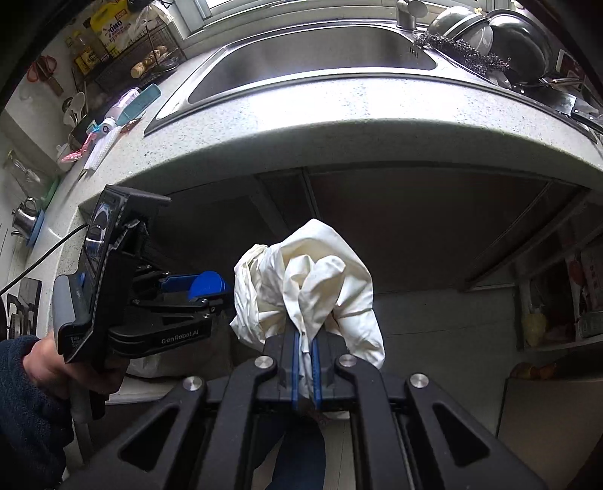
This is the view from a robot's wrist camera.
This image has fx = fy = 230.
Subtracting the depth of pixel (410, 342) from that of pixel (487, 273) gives -19.7 centimeters.
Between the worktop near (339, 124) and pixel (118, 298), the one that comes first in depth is pixel (118, 298).
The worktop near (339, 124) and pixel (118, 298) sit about 19.8 centimeters from each other.
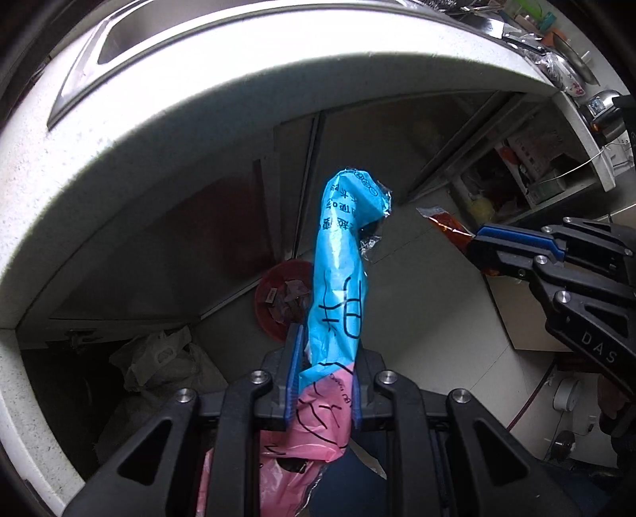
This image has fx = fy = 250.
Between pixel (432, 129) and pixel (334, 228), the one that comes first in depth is pixel (334, 228).
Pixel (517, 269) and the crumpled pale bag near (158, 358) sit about 67.6 centimeters from each other.
